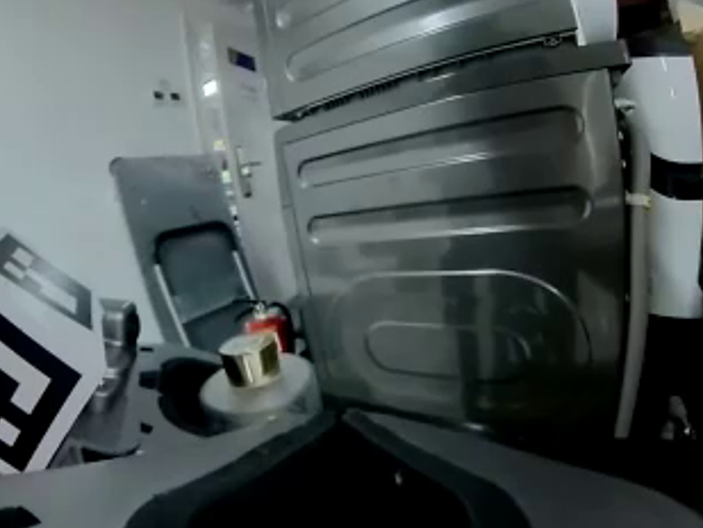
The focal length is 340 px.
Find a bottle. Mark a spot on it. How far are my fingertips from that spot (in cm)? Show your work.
Where the fingertips would meet: at (313, 409), depth ≈ 10.7 cm
Bottle: at (258, 360), depth ≈ 16.7 cm
Forward = object depth - fingertip depth = 16.7 - 10.7 = 6.0 cm
Right of the fingertips ≈ -3.2 cm
Down from the fingertips ≈ 0.4 cm
Distance = √(forward² + right² + down²) = √(6.0² + (-3.2)² + 0.4²) = 6.8 cm
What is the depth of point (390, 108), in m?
0.444
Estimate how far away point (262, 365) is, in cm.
16.8
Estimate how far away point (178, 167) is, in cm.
170.0
